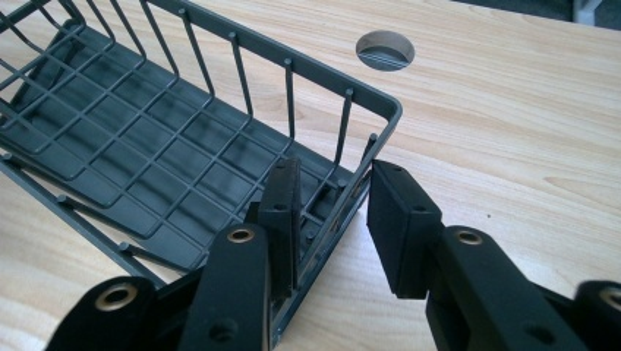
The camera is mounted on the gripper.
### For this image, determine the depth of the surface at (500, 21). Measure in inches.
11.3

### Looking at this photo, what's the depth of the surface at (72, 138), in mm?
218

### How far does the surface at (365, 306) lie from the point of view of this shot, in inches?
7.0

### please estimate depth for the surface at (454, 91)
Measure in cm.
25.0

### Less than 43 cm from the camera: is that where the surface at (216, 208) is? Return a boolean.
True

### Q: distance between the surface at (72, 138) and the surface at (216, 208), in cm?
11.6

